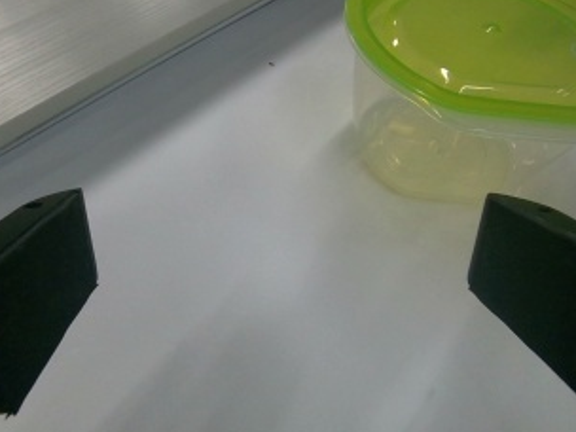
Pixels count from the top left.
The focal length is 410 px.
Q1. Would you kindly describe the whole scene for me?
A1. Two dark gripper fingers reach in from the left and right edges over a smooth, pale surface. A clear plastic container with a green lid sits at the upper right, partly cut off by the frame. A light, streaked panel or edge runs across the upper left corner.

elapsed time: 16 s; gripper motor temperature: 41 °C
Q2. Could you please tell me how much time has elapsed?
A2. The elapsed time is 16 s.

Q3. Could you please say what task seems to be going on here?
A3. Possibly reaching for a plastic container; nothing is held yet.

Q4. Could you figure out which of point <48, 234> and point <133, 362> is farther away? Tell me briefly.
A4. For point <48, 234> versus point <133, 362>, the deeper object is point <133, 362>.

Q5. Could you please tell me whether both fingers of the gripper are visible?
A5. Yes, both are visible.

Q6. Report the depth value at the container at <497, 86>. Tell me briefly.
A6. The depth of the container at <497, 86> is 13.0 cm.

